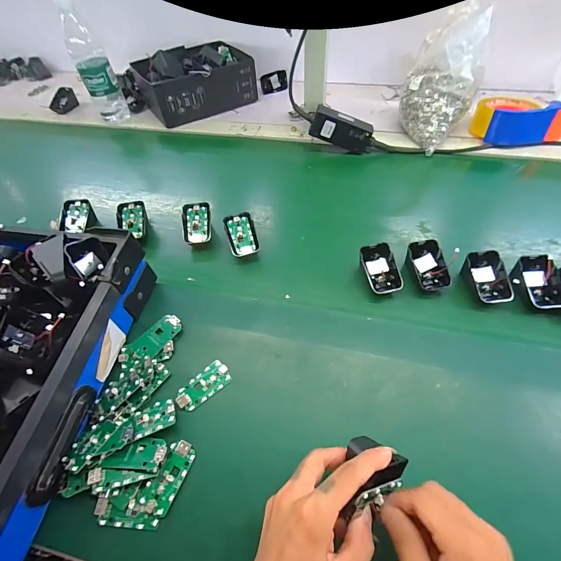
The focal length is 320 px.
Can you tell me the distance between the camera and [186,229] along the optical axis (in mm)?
490

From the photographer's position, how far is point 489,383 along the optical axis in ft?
1.159

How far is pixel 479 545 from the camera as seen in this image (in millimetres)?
203

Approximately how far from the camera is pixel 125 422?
1.095 feet

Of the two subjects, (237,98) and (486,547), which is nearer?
(486,547)

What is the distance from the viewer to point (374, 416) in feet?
1.133

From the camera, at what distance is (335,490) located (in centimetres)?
22.7

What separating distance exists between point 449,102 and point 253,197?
1.501 feet

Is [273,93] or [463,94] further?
[273,93]

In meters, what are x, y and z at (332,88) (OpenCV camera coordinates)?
(0.128, -0.475, 0.782)

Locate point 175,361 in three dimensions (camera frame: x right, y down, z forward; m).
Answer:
(-0.127, 0.098, 0.383)

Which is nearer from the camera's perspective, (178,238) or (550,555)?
(550,555)

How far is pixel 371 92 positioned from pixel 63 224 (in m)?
0.733

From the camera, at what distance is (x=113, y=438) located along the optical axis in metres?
0.322

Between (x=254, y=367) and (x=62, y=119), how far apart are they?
81.8cm

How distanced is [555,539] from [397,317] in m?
0.244

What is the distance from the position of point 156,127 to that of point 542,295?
805 millimetres

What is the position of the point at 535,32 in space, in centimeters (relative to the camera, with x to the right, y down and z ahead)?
(97.0, -94.6, 120.4)

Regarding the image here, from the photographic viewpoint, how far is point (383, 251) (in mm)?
431

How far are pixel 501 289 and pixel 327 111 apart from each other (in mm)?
422

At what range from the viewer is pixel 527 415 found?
0.332 meters

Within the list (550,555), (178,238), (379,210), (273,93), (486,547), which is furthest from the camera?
(273,93)

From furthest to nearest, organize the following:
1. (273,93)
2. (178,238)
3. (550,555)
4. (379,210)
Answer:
(273,93), (379,210), (178,238), (550,555)
